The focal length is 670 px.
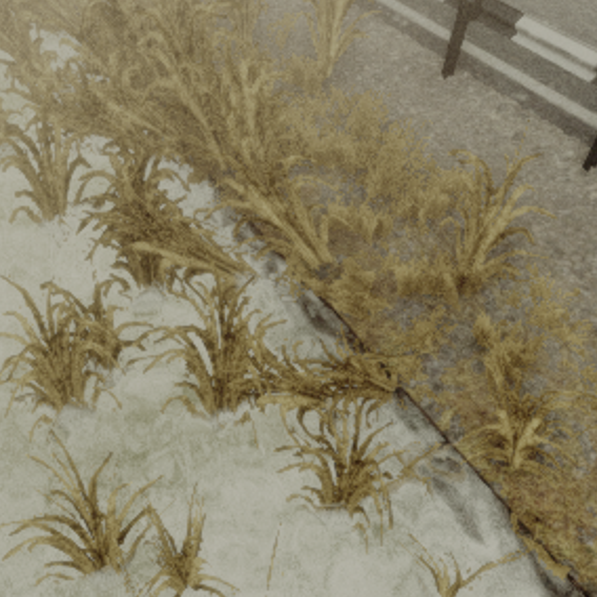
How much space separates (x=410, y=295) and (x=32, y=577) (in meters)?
3.63

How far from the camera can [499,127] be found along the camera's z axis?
7.44 metres

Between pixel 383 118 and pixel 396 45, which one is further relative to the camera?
pixel 396 45

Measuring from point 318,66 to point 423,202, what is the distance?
91.8 inches

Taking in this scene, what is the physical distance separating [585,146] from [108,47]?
5.06 meters

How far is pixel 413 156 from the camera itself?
643 cm

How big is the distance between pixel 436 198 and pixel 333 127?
5.13 feet

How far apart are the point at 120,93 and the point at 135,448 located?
11.0 ft

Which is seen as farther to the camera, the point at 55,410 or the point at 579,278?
the point at 579,278

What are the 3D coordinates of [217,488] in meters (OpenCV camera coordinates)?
(-0.67, 1.47, 5.31)

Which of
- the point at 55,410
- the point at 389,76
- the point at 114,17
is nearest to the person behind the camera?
the point at 55,410

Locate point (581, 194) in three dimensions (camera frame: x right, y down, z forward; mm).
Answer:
(2576, -1006, 6800)

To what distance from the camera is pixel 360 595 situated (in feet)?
16.2

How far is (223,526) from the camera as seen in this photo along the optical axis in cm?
512

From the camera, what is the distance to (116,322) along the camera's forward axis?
20.5ft

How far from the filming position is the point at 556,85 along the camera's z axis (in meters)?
7.77

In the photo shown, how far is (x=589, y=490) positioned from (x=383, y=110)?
14.4 feet

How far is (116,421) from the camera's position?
220 inches

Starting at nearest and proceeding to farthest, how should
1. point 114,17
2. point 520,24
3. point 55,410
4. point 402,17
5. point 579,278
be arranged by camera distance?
point 55,410, point 579,278, point 114,17, point 520,24, point 402,17

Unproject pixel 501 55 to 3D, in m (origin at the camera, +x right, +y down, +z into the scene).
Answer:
(2.28, -2.84, 8.14)

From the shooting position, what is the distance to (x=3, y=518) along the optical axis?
4.93 metres

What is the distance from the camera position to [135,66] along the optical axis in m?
6.41

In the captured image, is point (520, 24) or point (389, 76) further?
point (389, 76)
